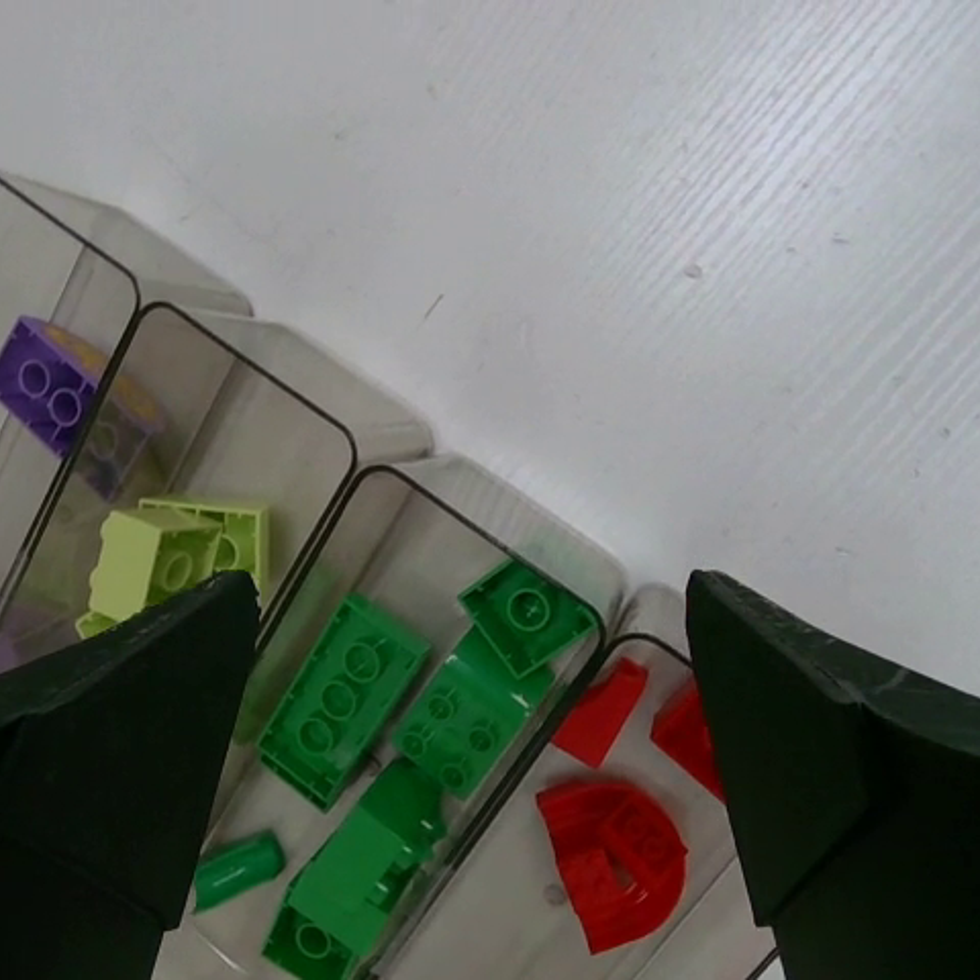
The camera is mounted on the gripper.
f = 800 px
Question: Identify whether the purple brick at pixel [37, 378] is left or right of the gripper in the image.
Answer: Left.

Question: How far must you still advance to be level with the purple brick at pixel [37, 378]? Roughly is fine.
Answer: 13 cm.

